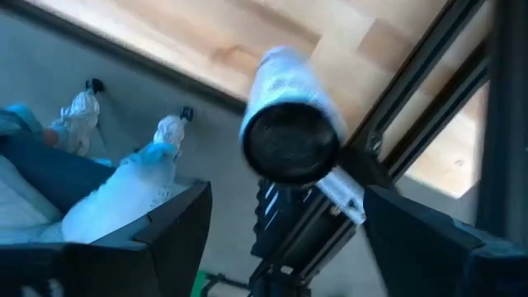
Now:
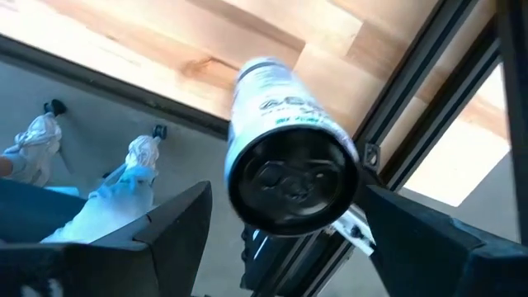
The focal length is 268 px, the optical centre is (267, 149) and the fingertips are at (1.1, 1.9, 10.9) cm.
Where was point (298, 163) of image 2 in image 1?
[294, 131]
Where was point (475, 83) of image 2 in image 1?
[477, 82]
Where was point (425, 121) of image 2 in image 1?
[430, 113]
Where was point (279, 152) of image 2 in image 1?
[281, 119]
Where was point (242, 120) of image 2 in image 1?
[256, 97]
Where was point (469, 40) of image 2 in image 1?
[475, 40]
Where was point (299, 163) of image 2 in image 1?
[295, 131]
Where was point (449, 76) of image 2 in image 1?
[454, 72]
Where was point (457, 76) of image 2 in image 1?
[462, 72]
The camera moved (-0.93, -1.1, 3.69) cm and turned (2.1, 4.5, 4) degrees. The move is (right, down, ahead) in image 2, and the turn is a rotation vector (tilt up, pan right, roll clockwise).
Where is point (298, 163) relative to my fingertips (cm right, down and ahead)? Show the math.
Match in image 1: (294, 131)
Lens distortion: small
Corrected for the turn = (294, 131) rotated by (-2.1, -4.5, -4) degrees = (272, 140)
Shift in x = 272 - 298 = -26 px
Pixels from centre = 272 - 267 = 5 px
Depth = (focal length * move right - pixels from centre * move ahead) / shift = (268 * (-0.93) - 5 * 3.69) / (-26) = (-249.24 - 18.45) / (-26) = -267.69 / (-26) = 10.3 cm
Right of the camera = (x - centre x) * depth / focal length = (298 - 267) * 10.3 / 268 = 1.2 cm
Down from the camera = (y - centre y) * depth / focal length = (163 - 149) * 10.3 / 268 = 0.5 cm
Offset = (right, down, depth) - fingertips = (1.2, 0.5, 10.3) - (1.1, 1.9, 10.9) = (0.1, -1.4, -0.6) cm
Would the fingertips close on that exact spot? maybe
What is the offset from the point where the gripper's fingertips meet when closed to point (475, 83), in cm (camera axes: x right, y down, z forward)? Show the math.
Match in image 1: (477, 82)
Lens distortion: small
Corrected for the turn = (477, 82) rotated by (-2.1, -4.5, -4) degrees = (439, 83)
Shift in x = 439 - 475 = -36 px
Pixels from centre = 439 - 267 = 172 px
Depth = (focal length * move right - pixels from centre * move ahead) / shift = (268 * (-0.93) - 172 * 3.69) / (-36) = (-249.24 - 634.68) / (-36) = -883.92 / (-36) = 24.6 cm
Right of the camera: about 19.4 cm
Down from the camera: about -6.1 cm
Offset = (right, down, depth) - fingertips = (19.4, -6.1, 24.6) - (1.1, 1.9, 10.9) = (18.3, -8.0, 13.7) cm
Would the fingertips close on that exact spot? no
